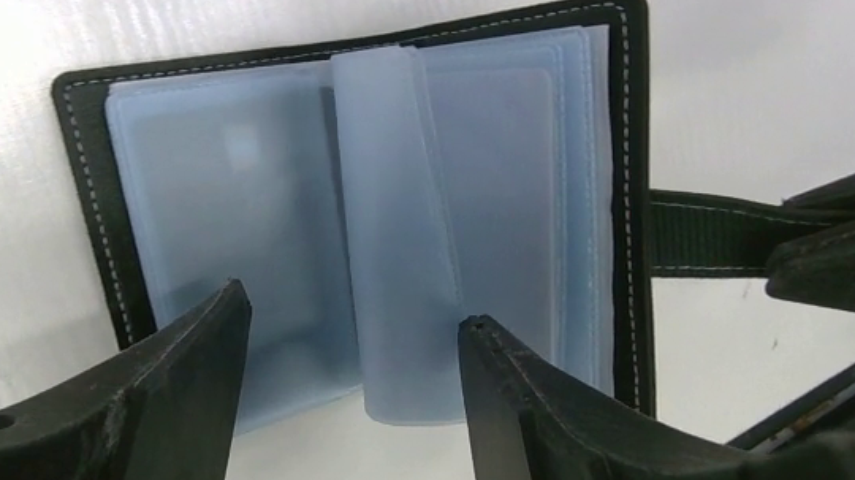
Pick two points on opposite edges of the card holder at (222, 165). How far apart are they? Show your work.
Real span ≈ 13.0 cm
Edge pixels: (88, 229), (645, 200)
Span in pixels = √((645 − 88)² + (229 − 200)²) = 558 px
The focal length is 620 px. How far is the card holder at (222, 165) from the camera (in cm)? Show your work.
Depth = focal length × real span / span in pixels = 620 × 13.0 / 558 = 14.4 cm
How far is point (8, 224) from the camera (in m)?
0.149
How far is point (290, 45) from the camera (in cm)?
16.6
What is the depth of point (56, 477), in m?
0.062
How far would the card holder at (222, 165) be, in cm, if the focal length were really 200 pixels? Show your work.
Depth = focal length × real span / span in pixels = 200 × 13.0 / 558 = 4.7 cm
